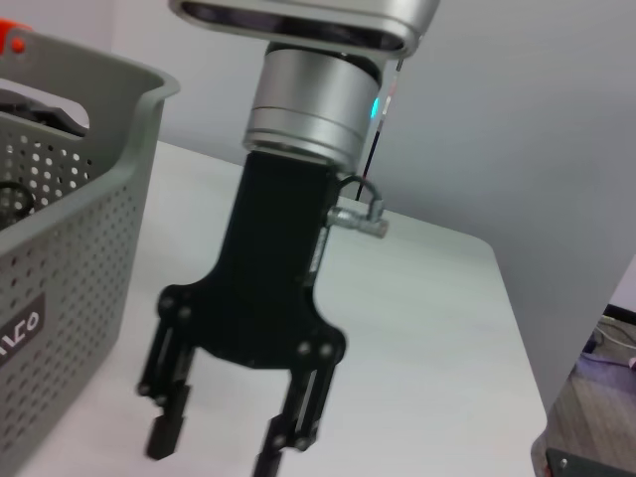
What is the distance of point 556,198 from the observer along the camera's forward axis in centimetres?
83.8

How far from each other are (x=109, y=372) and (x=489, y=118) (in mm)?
608

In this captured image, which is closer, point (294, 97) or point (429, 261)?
point (294, 97)

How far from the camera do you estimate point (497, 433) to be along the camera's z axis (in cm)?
46.1

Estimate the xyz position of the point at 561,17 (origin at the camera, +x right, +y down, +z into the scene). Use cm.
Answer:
(31.0, -27.8, 75.5)

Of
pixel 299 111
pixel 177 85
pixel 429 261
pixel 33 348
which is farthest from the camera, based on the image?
pixel 429 261

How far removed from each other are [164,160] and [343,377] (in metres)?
0.431

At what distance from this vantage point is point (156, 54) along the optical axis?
84.0 centimetres

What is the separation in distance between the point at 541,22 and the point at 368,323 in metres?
0.469

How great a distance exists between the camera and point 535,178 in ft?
2.734

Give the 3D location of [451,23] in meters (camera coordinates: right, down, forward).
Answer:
(0.180, -0.281, 0.782)

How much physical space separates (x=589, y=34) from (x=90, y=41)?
0.643 metres

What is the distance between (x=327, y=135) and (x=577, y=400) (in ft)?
6.176

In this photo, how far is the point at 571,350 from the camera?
36.58 inches

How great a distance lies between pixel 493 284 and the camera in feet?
2.319

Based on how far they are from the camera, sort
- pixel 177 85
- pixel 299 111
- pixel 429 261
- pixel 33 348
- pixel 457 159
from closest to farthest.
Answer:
pixel 299 111 → pixel 33 348 → pixel 177 85 → pixel 429 261 → pixel 457 159

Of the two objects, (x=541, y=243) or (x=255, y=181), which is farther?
(x=541, y=243)

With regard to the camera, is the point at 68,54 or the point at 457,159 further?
the point at 457,159

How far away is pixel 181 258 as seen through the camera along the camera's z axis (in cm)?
56.7

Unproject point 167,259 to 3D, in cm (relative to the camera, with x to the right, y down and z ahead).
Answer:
(-13.2, 1.6, 55.9)

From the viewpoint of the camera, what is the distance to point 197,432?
38.0 centimetres

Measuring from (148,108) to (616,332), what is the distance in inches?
96.35

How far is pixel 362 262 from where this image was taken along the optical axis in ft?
2.181
